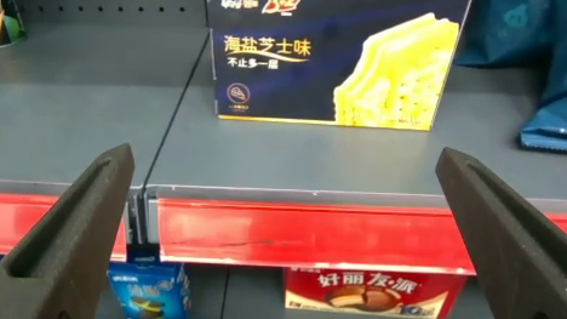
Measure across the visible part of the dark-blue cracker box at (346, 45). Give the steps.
True size ≈ 16.6 cm
Endpoints: (210, 42), (454, 49)
Apparent size = sqrt((454 - 210)^2 + (49 - 42)^2) = 244 px
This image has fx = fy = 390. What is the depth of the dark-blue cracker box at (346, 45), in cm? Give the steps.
Depth = focal length * true size / apparent size = 390 * 16.6 / 244 = 26.5 cm
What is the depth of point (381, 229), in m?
0.243
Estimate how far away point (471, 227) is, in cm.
10.4
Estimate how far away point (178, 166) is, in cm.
26.8
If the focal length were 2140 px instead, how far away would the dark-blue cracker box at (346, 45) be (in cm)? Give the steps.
Depth = focal length * true size / apparent size = 2140 * 16.6 / 244 = 145.6 cm
